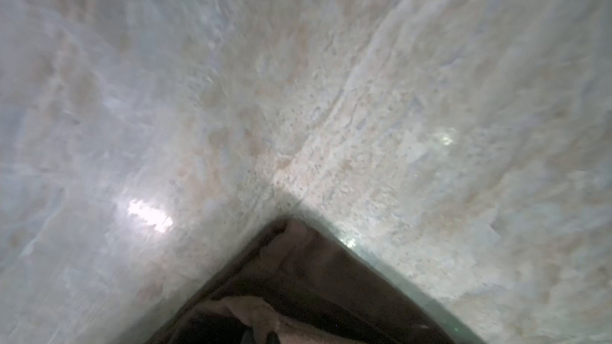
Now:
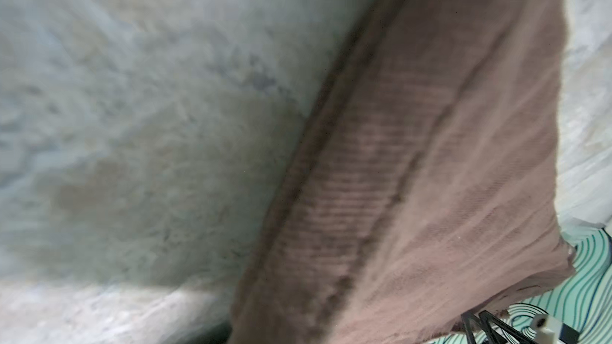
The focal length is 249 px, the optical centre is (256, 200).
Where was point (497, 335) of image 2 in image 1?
out of view
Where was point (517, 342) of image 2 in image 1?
out of view
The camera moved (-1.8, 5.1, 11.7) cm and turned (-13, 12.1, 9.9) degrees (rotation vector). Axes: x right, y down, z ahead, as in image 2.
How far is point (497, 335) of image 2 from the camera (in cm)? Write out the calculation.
Same point in image 1: out of view, so can't triangulate
Depth ≈ 43.0 cm
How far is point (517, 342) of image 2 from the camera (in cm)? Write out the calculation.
Same point in image 1: out of view, so can't triangulate
Depth ≈ 41.7 cm
